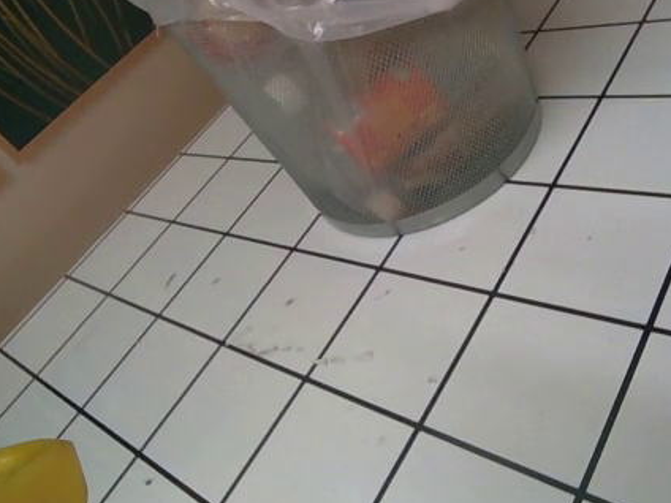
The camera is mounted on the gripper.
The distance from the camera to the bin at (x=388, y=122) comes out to 42 centimetres.
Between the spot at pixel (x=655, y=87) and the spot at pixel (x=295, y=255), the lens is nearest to the spot at pixel (x=655, y=87).
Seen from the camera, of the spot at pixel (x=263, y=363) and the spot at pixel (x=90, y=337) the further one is the spot at pixel (x=90, y=337).
